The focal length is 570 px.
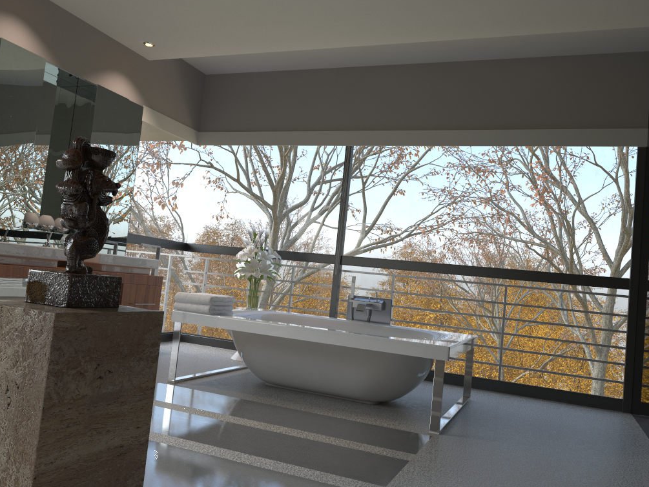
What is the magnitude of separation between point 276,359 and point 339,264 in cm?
180

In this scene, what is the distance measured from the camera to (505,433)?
3507 millimetres

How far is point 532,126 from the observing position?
5090 millimetres

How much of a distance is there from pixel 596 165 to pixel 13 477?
17.2 meters

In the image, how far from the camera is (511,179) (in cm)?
699

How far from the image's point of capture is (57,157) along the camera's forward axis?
4.90 m

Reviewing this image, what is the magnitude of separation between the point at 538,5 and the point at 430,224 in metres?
3.51

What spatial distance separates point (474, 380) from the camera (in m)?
5.09

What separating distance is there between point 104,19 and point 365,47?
2269 millimetres

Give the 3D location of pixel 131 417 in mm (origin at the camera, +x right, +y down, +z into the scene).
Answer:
(-436, 393, 1296)

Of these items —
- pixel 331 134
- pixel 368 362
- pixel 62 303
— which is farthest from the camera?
pixel 331 134

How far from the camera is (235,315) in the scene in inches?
179

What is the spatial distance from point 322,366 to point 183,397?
36.5 inches

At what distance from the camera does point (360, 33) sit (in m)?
4.52

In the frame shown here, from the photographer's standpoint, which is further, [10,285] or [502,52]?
[502,52]

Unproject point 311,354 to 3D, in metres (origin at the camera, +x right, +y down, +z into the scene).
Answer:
(-0.09, 0.76, 3.90)

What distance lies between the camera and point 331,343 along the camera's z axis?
3.60 metres

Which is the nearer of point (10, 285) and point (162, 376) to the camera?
point (10, 285)

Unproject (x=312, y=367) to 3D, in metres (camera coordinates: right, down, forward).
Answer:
(-0.08, 0.85, 3.93)

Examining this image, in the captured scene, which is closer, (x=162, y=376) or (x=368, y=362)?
(x=368, y=362)

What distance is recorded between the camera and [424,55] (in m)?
5.35

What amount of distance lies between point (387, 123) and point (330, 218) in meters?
2.30

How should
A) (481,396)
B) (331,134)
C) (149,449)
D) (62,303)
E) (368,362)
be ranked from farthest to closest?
(331,134), (481,396), (368,362), (149,449), (62,303)
